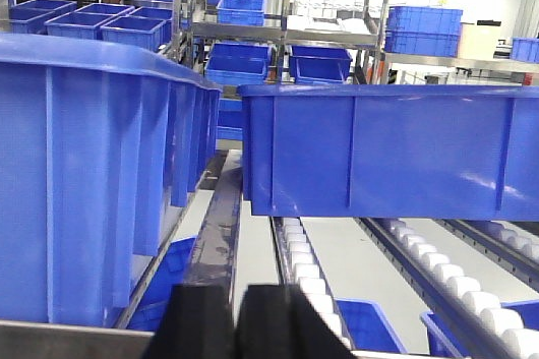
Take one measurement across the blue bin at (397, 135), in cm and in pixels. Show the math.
True span ≈ 16.4 cm
Edges: (396, 216), (398, 86)
Span in the image = √((398 - 396)² + (216 - 86)²) = 130 px
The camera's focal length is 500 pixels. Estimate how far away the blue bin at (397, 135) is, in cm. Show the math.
Distance from the camera = focal length · true span / span in the image = 500 · 16.4 / 130 = 63.1 cm
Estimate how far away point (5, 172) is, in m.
0.261
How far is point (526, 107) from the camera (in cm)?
60.5
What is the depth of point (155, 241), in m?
0.392
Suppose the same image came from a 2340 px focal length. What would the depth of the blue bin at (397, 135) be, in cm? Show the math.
Distance from the camera = focal length · true span / span in the image = 2340 · 16.4 / 130 = 295.2 cm
